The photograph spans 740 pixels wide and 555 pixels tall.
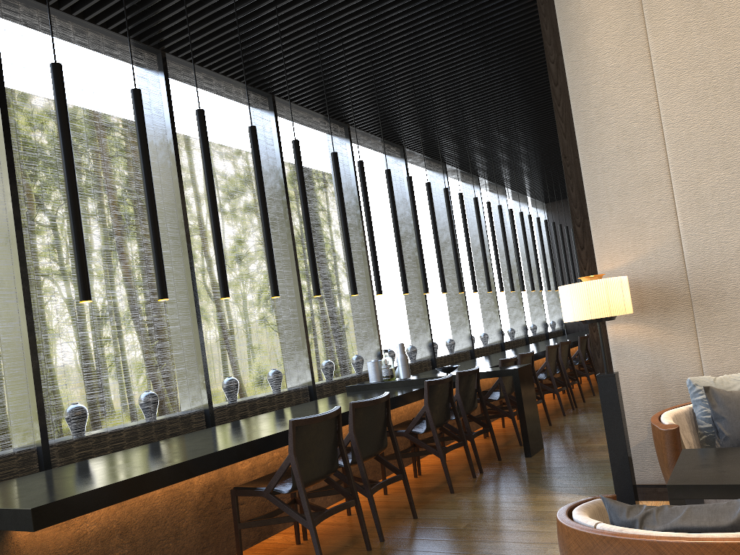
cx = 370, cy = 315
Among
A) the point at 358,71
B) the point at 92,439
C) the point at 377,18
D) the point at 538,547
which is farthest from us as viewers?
the point at 358,71

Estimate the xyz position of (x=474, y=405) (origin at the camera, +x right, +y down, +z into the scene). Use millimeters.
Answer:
(891, 765, 5461)

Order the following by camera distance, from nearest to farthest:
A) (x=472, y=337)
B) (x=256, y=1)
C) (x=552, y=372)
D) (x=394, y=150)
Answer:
(x=256, y=1) → (x=552, y=372) → (x=394, y=150) → (x=472, y=337)

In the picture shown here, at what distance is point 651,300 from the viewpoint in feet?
12.3

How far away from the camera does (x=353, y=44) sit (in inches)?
235

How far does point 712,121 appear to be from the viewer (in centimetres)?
354

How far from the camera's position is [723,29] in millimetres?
3495

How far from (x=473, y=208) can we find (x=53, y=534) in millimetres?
10211

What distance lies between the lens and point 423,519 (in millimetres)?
4062

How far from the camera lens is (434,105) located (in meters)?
7.92

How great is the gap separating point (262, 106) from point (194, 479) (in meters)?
4.46

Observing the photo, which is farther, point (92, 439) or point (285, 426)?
point (92, 439)

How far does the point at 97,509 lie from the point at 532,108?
24.8 feet

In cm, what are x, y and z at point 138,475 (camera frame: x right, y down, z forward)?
(-109, 75, 300)

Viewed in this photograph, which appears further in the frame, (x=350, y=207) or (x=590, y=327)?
(x=350, y=207)

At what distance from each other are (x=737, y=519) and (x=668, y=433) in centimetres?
166

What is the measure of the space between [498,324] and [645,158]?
27.2 feet

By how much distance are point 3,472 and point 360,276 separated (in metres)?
4.90

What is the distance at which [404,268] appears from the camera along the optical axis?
6.35 meters

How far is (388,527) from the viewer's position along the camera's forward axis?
4.00 m

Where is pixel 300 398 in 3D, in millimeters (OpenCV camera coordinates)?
(-726, 865, 6659)

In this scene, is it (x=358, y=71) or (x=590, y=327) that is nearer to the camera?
(x=590, y=327)

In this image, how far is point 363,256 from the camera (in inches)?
320
